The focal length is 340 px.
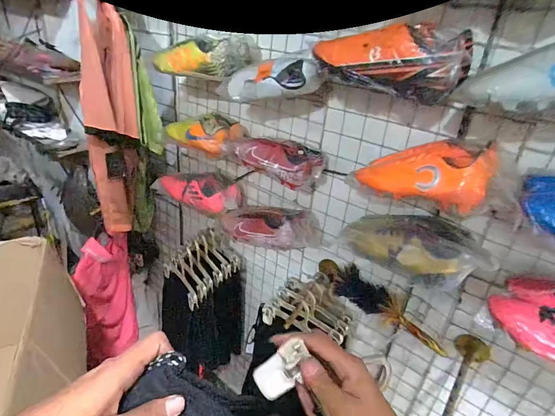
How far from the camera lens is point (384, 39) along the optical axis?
0.577m

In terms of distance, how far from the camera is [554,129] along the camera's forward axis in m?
0.617

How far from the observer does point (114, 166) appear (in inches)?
43.40

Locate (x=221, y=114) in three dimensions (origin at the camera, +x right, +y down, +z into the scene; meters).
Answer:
(-0.179, -0.300, 1.083)

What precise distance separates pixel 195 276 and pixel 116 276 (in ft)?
1.817

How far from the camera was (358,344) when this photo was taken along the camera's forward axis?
3.429 feet

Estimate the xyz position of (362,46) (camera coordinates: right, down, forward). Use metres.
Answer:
(0.150, -0.284, 0.596)

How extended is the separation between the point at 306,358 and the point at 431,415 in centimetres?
88.3

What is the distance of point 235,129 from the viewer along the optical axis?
3.228 ft

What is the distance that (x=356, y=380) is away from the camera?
12.99 inches

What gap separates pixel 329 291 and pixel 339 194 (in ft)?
0.893

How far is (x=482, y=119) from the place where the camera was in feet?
2.175

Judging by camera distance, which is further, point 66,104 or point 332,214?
point 66,104

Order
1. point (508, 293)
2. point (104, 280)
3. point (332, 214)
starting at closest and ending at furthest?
point (508, 293), point (332, 214), point (104, 280)

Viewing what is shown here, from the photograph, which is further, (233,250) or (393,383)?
(233,250)

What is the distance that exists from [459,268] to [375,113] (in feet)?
1.300

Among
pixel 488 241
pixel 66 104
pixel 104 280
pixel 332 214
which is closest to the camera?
pixel 488 241

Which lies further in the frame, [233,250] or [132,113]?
[233,250]

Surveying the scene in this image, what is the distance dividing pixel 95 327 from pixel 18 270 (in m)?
0.403

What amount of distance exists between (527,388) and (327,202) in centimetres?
64.5

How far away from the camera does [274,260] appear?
118.9cm

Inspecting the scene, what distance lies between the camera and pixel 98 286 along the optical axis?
132.1 cm

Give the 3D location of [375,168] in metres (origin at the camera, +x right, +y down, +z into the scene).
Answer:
(0.194, -0.077, 0.667)
